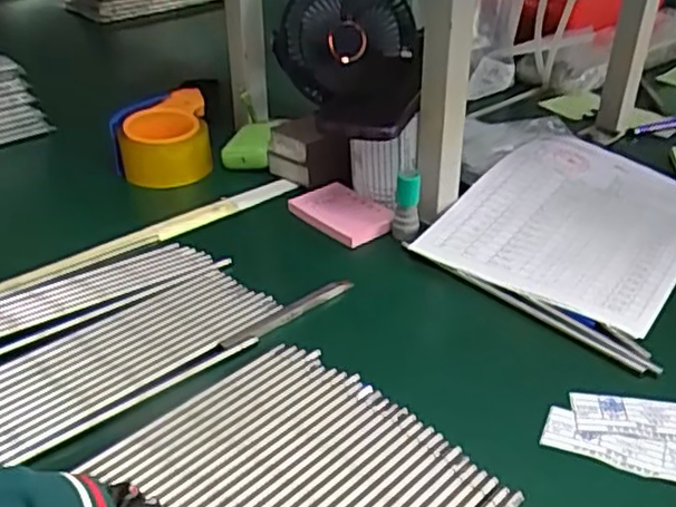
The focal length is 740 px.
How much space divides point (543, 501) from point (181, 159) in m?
0.54

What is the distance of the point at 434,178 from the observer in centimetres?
70.3

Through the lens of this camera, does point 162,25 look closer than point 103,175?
No

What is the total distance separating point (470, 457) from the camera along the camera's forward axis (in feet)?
1.51

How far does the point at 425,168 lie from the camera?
2.309 ft

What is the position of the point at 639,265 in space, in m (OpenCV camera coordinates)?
(0.264, 0.011, 0.646)

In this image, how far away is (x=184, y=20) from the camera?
1.38m

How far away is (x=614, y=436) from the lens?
48.5cm

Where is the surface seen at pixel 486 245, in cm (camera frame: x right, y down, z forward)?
(13.6, -0.7, 67.4)

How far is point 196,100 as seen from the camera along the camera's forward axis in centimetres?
85.1

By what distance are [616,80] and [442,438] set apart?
1.881ft

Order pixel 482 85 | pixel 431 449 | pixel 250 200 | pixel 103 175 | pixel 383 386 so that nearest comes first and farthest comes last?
pixel 431 449, pixel 383 386, pixel 250 200, pixel 103 175, pixel 482 85

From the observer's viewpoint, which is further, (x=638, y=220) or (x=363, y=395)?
(x=638, y=220)

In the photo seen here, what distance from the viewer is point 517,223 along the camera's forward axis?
70.7 centimetres

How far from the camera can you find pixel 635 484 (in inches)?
17.83

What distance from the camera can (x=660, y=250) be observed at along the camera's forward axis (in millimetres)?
670

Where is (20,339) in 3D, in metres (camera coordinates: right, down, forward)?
(-0.240, 0.066, 0.563)

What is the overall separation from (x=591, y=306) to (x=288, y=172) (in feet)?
1.13

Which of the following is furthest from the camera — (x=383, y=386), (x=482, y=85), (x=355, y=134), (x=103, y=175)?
(x=482, y=85)

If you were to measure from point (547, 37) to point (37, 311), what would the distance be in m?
0.78

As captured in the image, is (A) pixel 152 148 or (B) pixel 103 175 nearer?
(A) pixel 152 148

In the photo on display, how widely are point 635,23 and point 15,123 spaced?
72.0 cm

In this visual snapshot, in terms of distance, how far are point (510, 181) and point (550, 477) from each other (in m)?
0.37
